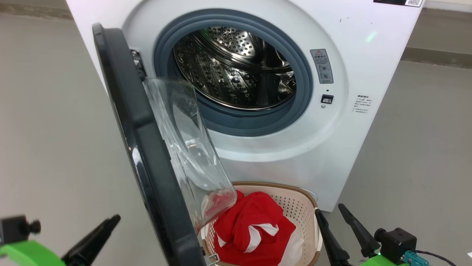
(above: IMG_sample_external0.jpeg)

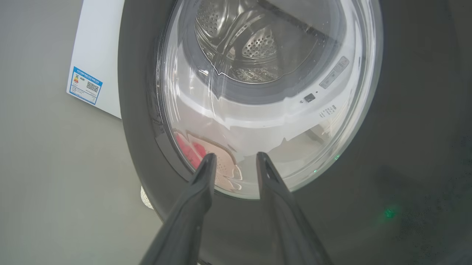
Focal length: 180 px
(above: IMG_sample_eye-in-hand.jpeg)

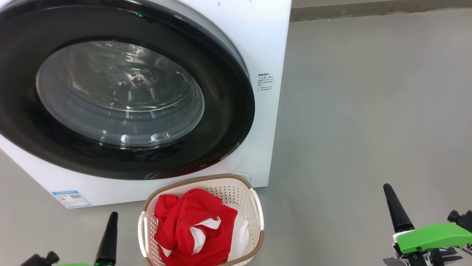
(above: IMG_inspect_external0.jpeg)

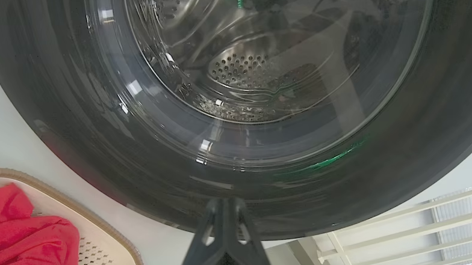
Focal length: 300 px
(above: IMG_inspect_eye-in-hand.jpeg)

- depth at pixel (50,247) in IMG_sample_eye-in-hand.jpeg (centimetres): 35.6
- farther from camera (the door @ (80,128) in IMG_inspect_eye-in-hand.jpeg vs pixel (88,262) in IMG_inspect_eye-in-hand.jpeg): pixel (88,262) in IMG_inspect_eye-in-hand.jpeg
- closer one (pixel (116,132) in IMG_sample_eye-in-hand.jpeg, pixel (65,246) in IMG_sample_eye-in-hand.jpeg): pixel (65,246) in IMG_sample_eye-in-hand.jpeg
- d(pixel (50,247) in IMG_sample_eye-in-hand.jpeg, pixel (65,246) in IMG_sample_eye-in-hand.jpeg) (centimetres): 2.7
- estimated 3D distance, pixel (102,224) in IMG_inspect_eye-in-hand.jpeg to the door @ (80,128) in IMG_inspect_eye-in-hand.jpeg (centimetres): 19.0
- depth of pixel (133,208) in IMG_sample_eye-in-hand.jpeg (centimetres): 50.5
